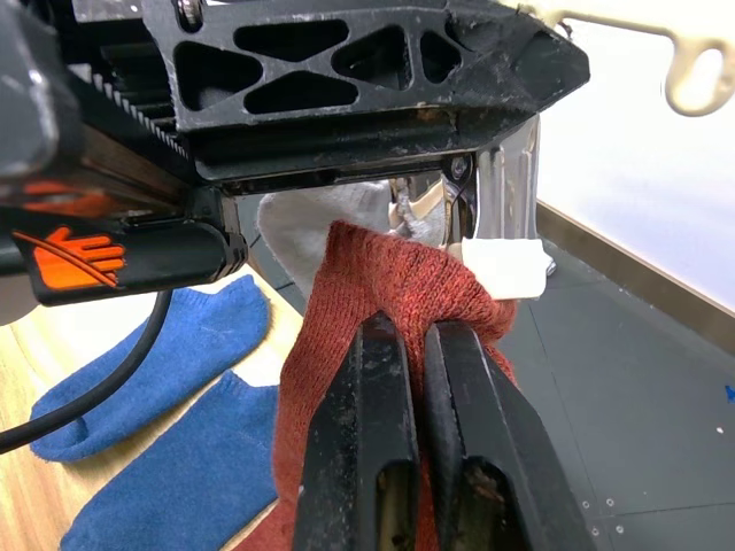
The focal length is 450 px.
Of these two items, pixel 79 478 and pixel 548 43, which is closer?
pixel 548 43

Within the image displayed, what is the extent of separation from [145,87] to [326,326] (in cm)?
6.7

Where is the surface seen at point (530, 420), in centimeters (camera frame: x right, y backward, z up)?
(2.4, -6.6, -2.2)

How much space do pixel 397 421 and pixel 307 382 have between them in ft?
0.21

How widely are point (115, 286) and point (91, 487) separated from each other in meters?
0.31

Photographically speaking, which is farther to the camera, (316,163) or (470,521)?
(316,163)

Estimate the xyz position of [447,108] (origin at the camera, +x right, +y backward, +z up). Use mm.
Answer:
(14, -80, 29)

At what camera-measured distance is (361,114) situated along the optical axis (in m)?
0.07

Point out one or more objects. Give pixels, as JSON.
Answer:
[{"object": "light grey sock", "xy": [327, 217]}]

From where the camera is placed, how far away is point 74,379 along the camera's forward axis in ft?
1.08

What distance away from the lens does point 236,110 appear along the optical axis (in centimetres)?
7.0

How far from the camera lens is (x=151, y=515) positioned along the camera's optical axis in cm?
28.9

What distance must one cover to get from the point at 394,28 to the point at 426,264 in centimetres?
4.3

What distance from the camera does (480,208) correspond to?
0.11 metres

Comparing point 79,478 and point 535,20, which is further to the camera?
point 79,478

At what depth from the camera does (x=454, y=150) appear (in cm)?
9.0

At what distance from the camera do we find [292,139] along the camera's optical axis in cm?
7.9

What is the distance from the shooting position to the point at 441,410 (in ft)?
0.22
